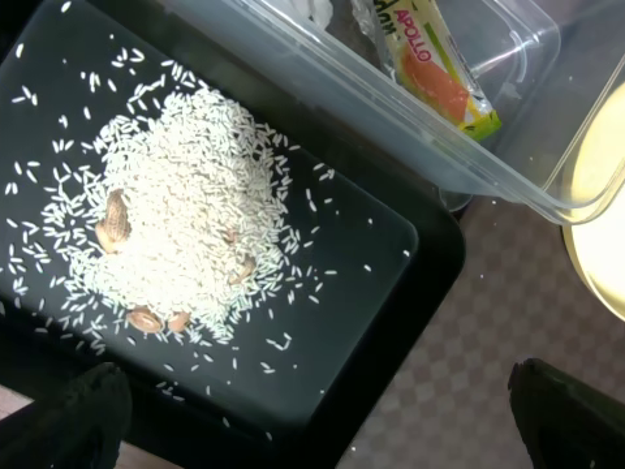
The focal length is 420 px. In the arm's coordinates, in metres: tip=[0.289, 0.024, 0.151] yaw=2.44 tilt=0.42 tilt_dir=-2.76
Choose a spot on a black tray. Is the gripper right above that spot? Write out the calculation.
Black tray: pixel (311, 418)
Going straight down, the gripper lands at: (259, 269)
Offset right in the image ≈ 0.033 m
Offset up in the image ≈ -0.096 m
Image right, in the arm's axes = (cos(yaw), sin(yaw)) = (cos(2.44), sin(2.44)) = (-0.764, 0.645)
Image up, in the arm's axes = (-sin(yaw), cos(yaw)) = (-0.645, -0.764)
Move = offset right × image right + offset up × image up = 0.033 × (-0.764, 0.645) + (-0.096) × (-0.645, -0.764) = (0.037, 0.095) m
Target = tip + move = (0.289, 0.024) + (0.037, 0.095) = (0.326, 0.119) m
Distance to move = √(0.037² + 0.095²) = 0.102 m
Lined up (within 0.02 m)? 0.102 ≥ 0.02, so no
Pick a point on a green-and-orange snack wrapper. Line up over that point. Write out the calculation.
Green-and-orange snack wrapper: pixel (431, 65)
Going straight down, the gripper lands at: (259, 269)
Offset right in the image ≈ 0.095 m
Offset up in the image ≈ 0.118 m
Image right, in the arm's axes = (cos(yaw), sin(yaw)) = (cos(2.44), sin(2.44)) = (-0.764, 0.645)
Image up, in the arm's axes = (-sin(yaw), cos(yaw)) = (-0.645, -0.764)
Move = offset right × image right + offset up × image up = 0.095 × (-0.764, 0.645) + 0.118 × (-0.645, -0.764) = (-0.149, -0.029) m
Target = tip + move = (0.289, 0.024) + (-0.149, -0.029) = (0.140, -0.005) m
Distance to move = √((-0.149)² + (-0.029)²) = 0.152 m
Lined up before the move (within 0.02 m)? 0.152 ≥ 0.02, so no
